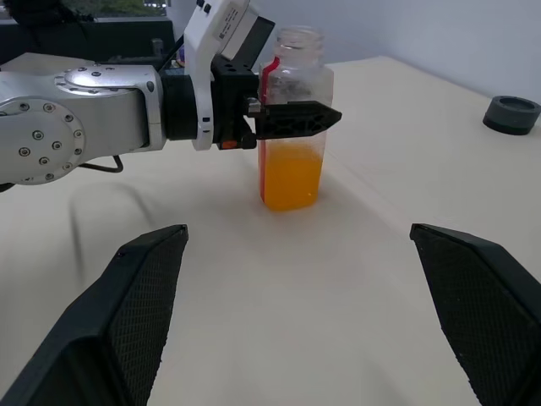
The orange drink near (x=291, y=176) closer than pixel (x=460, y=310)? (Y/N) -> N
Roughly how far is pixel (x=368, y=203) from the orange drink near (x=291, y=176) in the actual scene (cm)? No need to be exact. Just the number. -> 9
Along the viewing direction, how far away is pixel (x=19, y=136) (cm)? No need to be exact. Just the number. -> 19
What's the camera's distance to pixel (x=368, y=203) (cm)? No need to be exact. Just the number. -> 34
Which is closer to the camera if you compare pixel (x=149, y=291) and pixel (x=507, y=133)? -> pixel (x=149, y=291)
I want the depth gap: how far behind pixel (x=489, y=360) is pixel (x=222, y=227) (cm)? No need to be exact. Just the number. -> 23
